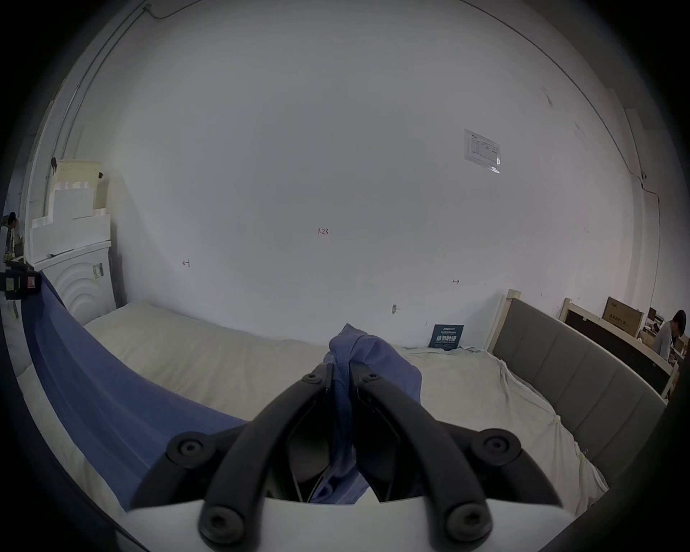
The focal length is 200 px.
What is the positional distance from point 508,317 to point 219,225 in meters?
1.388

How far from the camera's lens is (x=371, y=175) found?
722mm

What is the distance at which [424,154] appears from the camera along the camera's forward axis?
70.3cm

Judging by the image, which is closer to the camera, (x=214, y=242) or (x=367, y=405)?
(x=367, y=405)

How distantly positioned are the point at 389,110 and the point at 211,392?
3.891 ft

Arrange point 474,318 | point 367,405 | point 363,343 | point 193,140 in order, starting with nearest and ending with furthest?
point 367,405
point 363,343
point 193,140
point 474,318

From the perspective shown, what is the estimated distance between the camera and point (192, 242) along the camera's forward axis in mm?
749

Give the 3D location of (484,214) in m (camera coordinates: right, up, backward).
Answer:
(0.636, 0.286, -0.772)

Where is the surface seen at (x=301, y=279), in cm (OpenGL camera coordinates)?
(-17.6, -1.2, -81.0)

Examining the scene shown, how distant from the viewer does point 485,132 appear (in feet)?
2.200

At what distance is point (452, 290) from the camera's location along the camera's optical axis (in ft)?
2.799

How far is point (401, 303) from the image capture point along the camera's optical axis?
85.6 cm

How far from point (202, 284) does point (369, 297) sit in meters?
0.761

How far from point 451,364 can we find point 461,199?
2.299ft

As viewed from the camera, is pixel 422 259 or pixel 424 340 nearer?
pixel 422 259

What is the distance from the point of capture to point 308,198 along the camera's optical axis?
73.4 centimetres

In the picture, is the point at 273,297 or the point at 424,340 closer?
the point at 273,297

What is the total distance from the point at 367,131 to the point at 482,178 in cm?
55.8

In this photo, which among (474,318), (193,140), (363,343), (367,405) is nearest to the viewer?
(367,405)

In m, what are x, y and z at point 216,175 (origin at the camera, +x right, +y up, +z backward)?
(-0.546, 0.427, -0.685)

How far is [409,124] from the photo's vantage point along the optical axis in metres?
0.668

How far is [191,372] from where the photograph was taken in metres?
0.488

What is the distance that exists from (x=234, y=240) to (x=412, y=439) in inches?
34.66
